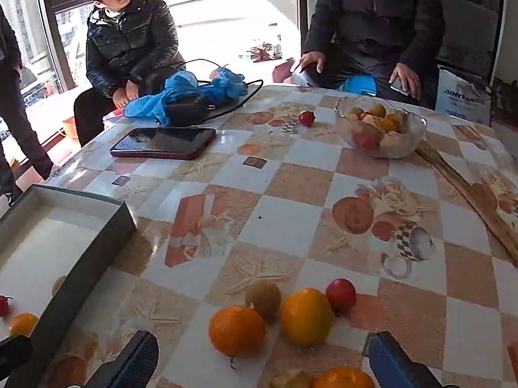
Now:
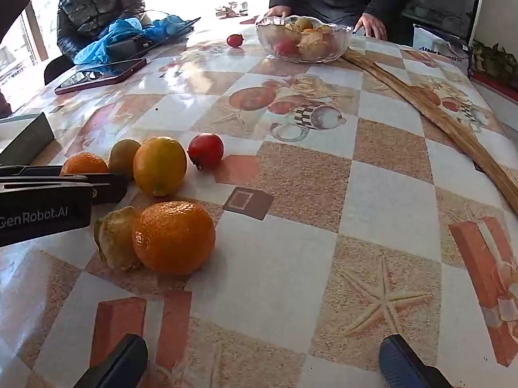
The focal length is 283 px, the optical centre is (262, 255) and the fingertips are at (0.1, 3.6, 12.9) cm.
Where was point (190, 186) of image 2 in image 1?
[330, 331]
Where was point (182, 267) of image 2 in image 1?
out of view
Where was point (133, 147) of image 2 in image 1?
[277, 295]
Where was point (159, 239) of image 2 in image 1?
out of view
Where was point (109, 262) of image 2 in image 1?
out of view
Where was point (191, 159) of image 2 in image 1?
[331, 307]
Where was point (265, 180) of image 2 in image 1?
[390, 324]
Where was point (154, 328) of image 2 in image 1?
out of view
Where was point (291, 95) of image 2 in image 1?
[386, 211]
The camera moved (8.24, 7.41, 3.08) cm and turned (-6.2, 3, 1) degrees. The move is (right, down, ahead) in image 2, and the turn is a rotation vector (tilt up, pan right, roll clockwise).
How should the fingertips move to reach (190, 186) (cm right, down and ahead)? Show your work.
In image 1: (330, 331)
Lens distortion: small
Corrected for the turn = (330, 331) rotated by (6.2, -3, -1) degrees = (314, 297)
Shift in x = 314 - 190 = 124 px
Pixels from centre = 314 - 262 = 52 px
Depth = (focal length * move right - pixels from centre * move ahead) / shift = (283 * 8.24 - 52 * 3.08) / 124 = (2331.92 - 160.16) / 124 = 2171.76 / 124 = 17.5 cm
Right of the camera: about -4.6 cm
Down from the camera: about -4.4 cm
Offset = (right, down, depth) - fingertips = (-4.6, -4.4, 17.5) - (0.1, 3.6, 12.9) = (-4.7, -8.0, 4.6) cm
Between the fingers? no
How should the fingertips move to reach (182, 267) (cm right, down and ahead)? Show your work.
In image 1: out of view, so can't triangulate
Depth: about 11.9 cm
Right of the camera = (x - centre x) * depth / focal length = (182 - 262) * 11.9 / 283 = -3.4 cm
Down from the camera = (y - centre y) * depth / focal length = (267 - 255) * 11.9 / 283 = 0.5 cm
Offset = (right, down, depth) - fingertips = (-3.4, 0.5, 11.9) - (0.1, 3.6, 12.9) = (-3.5, -3.1, -1.0) cm
Between the fingers? no
